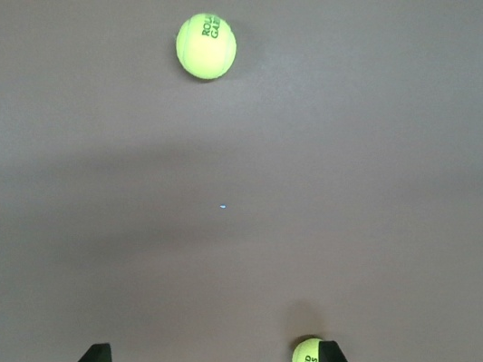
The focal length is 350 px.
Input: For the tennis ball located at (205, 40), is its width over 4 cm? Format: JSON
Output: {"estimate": true}
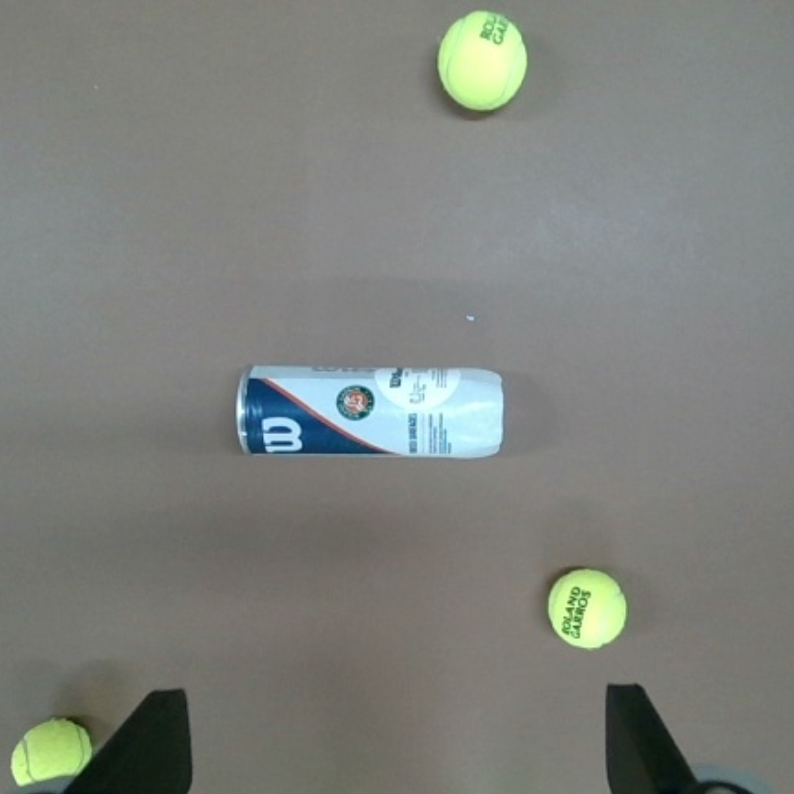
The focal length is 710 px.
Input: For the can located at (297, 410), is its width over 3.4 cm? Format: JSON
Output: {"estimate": true}
